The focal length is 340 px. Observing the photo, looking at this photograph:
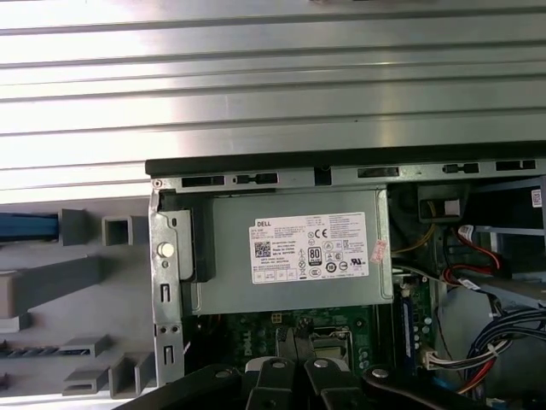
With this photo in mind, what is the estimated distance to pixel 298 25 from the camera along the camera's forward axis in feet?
1.267

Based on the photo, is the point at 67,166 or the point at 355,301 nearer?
the point at 355,301

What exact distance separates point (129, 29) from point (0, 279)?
0.975 ft

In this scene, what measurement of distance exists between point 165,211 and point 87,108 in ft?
0.826

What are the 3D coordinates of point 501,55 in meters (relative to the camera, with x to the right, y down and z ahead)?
(0.266, -0.179, 0.389)

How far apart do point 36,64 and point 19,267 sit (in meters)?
0.229

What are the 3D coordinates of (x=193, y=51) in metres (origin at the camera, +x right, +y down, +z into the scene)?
(-0.091, -0.179, 0.383)

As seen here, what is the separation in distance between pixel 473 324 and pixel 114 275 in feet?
1.309

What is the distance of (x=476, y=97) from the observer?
15.24 inches

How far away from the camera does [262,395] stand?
8.8 centimetres

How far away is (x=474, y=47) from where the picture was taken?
0.389m

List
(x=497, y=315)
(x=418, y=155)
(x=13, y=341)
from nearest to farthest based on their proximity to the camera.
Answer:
(x=418, y=155) → (x=497, y=315) → (x=13, y=341)

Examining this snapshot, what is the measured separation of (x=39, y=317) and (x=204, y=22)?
1.234 feet

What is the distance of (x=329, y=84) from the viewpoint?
0.385 m

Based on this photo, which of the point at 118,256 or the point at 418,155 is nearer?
the point at 418,155

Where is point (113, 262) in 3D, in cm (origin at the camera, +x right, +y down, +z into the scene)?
(-17.5, 5.9, 36.9)

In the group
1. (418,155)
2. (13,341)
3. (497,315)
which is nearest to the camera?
(418,155)

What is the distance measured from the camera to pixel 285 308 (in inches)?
8.67

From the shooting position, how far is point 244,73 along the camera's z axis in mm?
384

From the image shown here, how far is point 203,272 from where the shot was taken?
0.212 meters

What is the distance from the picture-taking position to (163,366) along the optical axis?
0.668ft

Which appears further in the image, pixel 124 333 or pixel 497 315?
pixel 124 333

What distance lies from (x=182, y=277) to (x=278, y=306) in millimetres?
65
